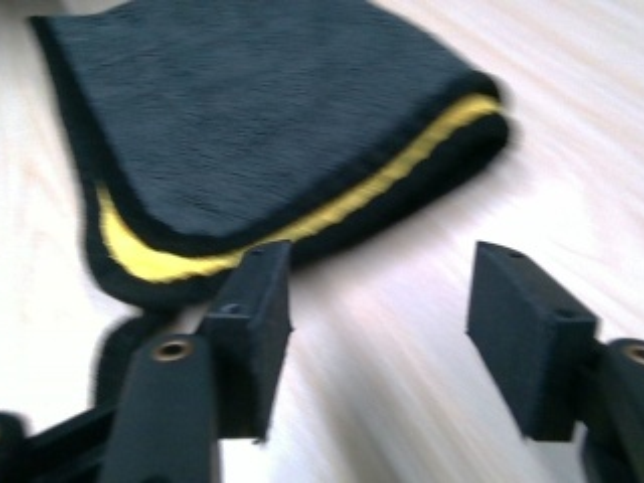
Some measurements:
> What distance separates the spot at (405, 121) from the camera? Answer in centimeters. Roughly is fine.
about 17 cm
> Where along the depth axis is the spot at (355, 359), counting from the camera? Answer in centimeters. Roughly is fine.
about 13 cm
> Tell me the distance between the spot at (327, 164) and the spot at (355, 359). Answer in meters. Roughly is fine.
about 0.07 m
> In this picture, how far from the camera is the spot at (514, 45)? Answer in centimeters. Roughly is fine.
about 21 cm
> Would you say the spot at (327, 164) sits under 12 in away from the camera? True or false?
true
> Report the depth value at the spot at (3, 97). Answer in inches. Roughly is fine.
about 9 in
